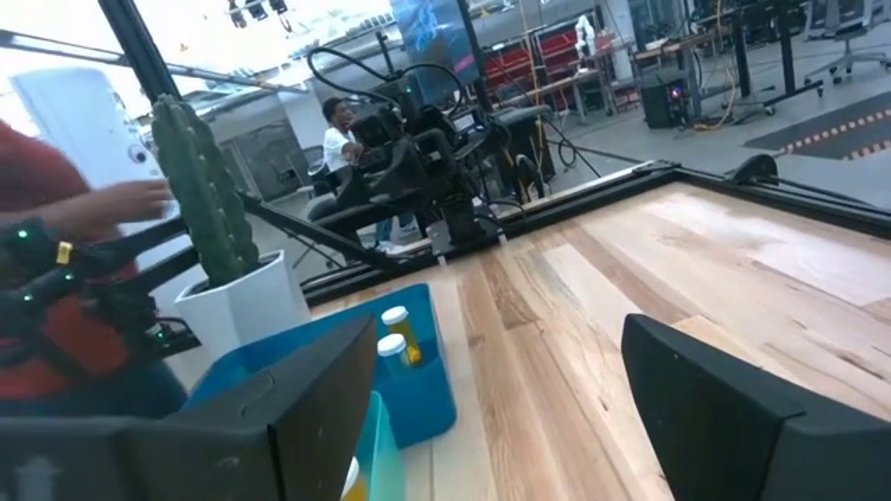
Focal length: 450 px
> my fingertips and the white cap located at (x=391, y=345): how far apart?
about 315 millimetres
> Compute the depth of the bottle located at (x=394, y=317) in camera coordinates.
about 467 millimetres
> The bottle located at (x=394, y=317) sideways from the fingers: how far?
left 69 millimetres
